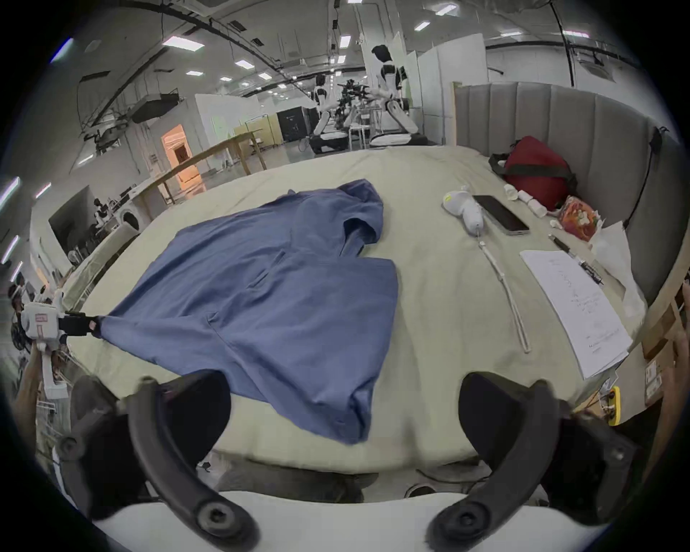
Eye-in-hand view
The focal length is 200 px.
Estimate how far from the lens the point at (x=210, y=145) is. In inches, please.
184.1
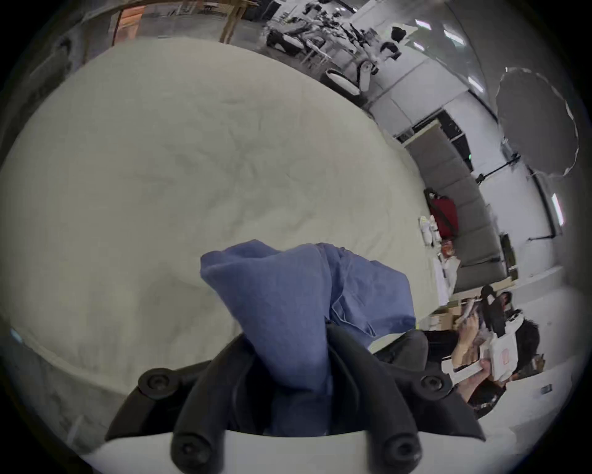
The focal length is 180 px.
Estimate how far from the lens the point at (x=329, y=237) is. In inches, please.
11.8
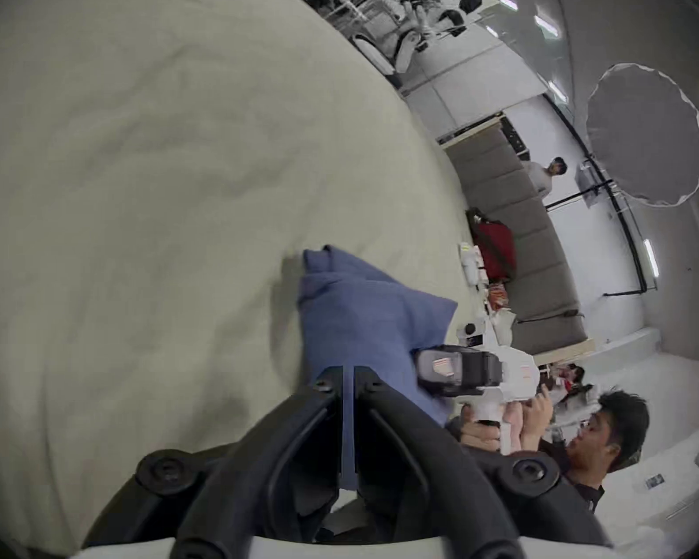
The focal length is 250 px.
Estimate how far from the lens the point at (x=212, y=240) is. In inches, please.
5.5
